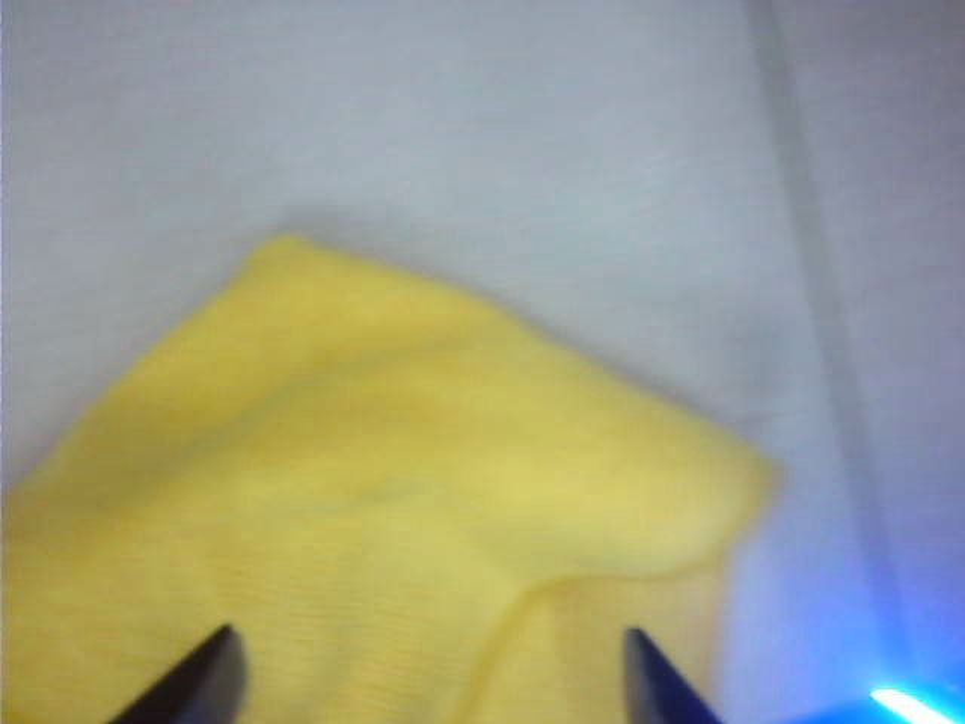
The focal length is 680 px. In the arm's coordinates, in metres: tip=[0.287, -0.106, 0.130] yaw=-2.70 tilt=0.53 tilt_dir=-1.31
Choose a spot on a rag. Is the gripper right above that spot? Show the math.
Rag: pixel (422, 468)
Where the gripper would land: (423, 500)
Gap right in the image: about -0.001 m
Gap up in the image: about 0.009 m
Image right, in the arm's axes = (cos(yaw), sin(yaw)) = (cos(-2.70), sin(-2.70)) = (-0.904, -0.427)
Image up, in the arm's axes = (-sin(yaw), cos(yaw)) = (0.427, -0.904)
Move = gap right * image right + gap up * image up = -0.001 * (-0.904, -0.427) + 0.009 * (0.427, -0.904) = (0.005, -0.008) m
Goal = tip + move = (0.287, -0.106) + (0.005, -0.008) = (0.292, -0.114) m
Length of the move = sqrt(0.005^2 + (-0.008)^2) = 0.009 m
Lined up (within 0.02 m)? 0.009 < 0.02, so yes
